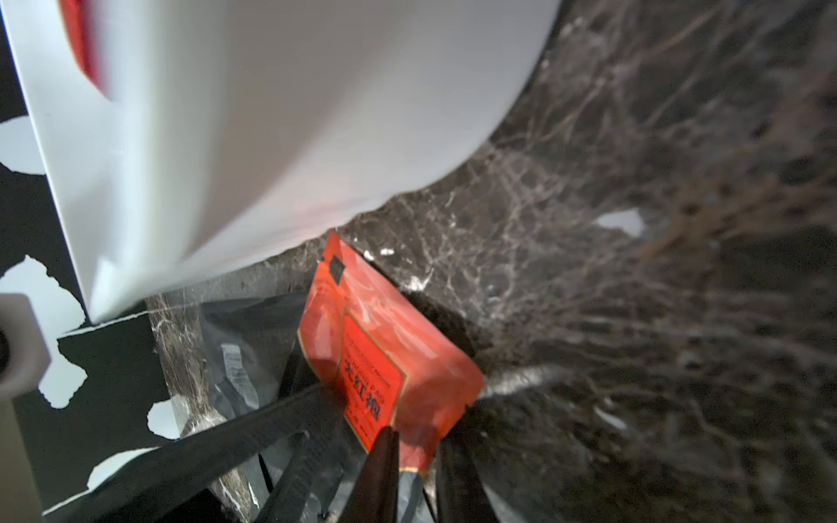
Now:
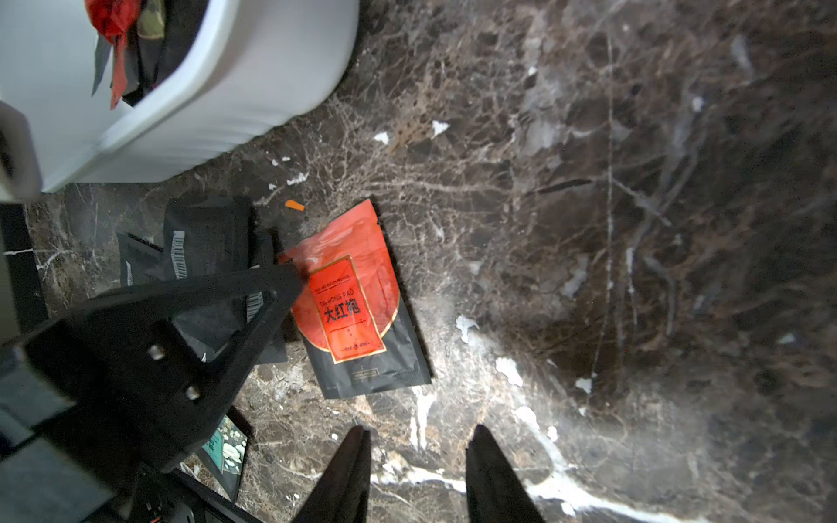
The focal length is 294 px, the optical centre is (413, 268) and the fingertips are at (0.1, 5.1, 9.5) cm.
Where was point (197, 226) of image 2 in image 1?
[255, 338]
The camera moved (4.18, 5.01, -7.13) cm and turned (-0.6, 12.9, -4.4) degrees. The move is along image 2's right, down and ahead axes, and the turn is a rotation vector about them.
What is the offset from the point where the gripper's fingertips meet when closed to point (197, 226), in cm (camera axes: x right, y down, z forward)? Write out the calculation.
Match in image 1: (255, 338)
Lens distortion: small
With the camera's turn undone = (255, 338) rotated by (0.6, -12.9, 4.4) degrees = (151, 329)
Parallax in y = 329 − 226 = 103 px
Pixels from centre = 329 − 268 = 61 px
Depth = (focal length × move down − pixels from centre × move ahead) / parallax = (294 × 5.01 − 61 × (-7.13)) / 103 = (1472.94 − (-434.93)) / 103 = 1907.87 / 103 = 18.5 cm
Right of the camera ≈ -13.7 cm
Down from the camera ≈ -2.4 cm
Offset = (right, down, depth) − fingertips = (-13.7, -2.4, 18.5) − (0.1, 5.1, 9.5) = (-13.8, -7.5, 9.0) cm
Would closing now pinch that exact spot? no
